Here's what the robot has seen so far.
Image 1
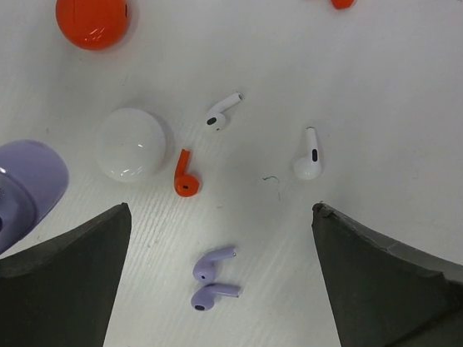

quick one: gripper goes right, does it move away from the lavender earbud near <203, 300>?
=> Yes.
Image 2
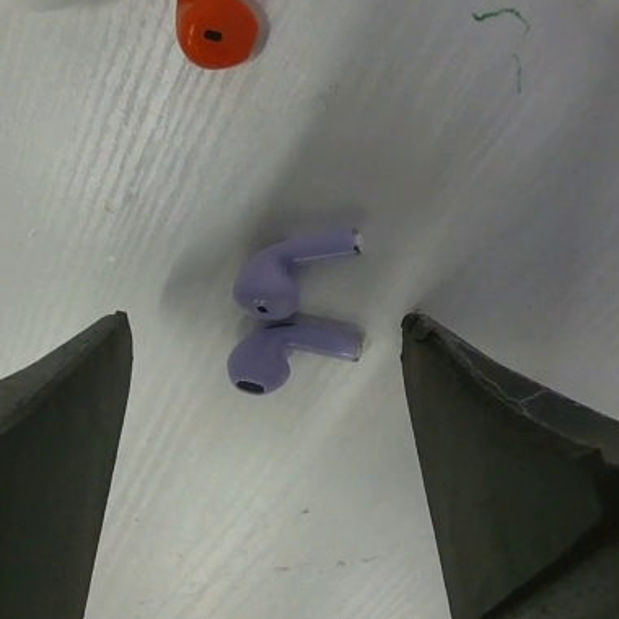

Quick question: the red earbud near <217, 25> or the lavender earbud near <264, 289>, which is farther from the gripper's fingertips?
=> The red earbud.
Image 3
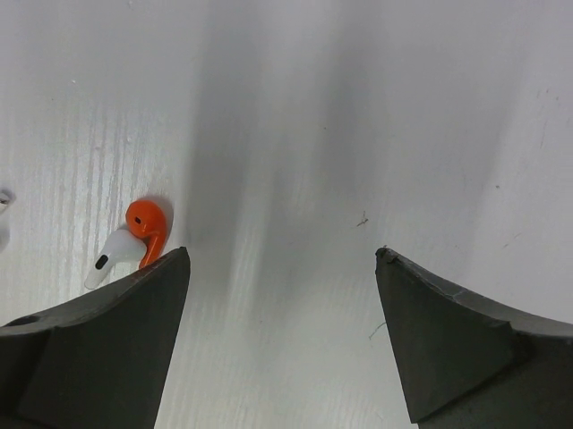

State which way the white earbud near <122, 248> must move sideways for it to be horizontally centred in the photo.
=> Right.
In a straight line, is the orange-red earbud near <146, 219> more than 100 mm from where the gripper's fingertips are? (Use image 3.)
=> No.
